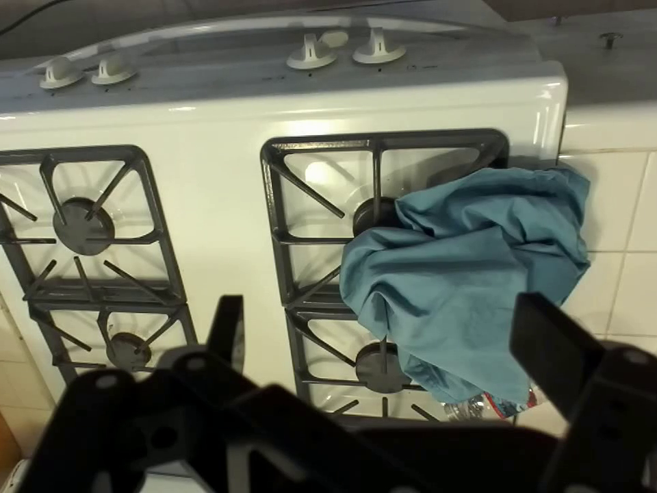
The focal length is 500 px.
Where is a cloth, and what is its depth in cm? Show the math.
Location: (486, 244)
Endpoints: (339, 285), (575, 285)
Size in pixels = 575 − 339 = 236 px
Real size ≈ 24.7 cm
Depth = focal length × real size / size in pixels = 500 × 24.7 / 236 = 52.3 cm
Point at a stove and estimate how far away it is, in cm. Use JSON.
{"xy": [163, 189], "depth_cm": 62.1}
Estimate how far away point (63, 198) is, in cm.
65.5
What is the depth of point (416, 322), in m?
0.523
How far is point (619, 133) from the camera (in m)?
0.483
